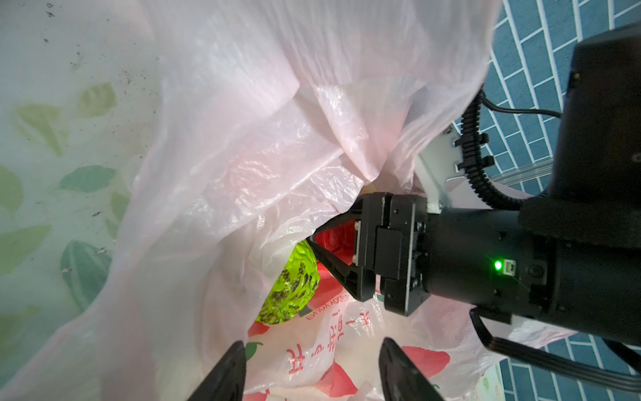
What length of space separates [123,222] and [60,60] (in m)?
0.11

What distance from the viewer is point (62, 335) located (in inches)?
4.68

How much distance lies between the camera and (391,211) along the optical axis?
0.364ft

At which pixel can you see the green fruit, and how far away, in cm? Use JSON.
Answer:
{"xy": [291, 288], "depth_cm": 15.5}

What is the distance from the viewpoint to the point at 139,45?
181 mm

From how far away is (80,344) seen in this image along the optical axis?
0.12 m

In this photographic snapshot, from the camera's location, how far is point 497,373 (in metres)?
0.55

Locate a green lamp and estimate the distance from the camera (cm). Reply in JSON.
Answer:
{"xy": [497, 265], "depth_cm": 9.1}

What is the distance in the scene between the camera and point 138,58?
0.583 ft

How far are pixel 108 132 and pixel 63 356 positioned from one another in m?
0.13

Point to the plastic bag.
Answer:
(243, 139)

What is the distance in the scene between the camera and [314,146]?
10.6cm

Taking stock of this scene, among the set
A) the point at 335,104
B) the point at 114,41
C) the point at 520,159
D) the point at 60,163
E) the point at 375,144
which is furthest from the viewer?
the point at 520,159

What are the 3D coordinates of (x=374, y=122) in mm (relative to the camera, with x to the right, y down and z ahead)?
(28, -40, 100)

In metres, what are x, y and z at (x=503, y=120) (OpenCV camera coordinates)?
(0.534, -0.257, 0.627)

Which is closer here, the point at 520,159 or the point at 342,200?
the point at 342,200

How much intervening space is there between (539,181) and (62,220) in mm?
1038

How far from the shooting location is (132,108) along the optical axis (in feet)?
0.55

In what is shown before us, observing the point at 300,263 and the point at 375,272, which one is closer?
the point at 375,272

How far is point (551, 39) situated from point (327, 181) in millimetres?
678
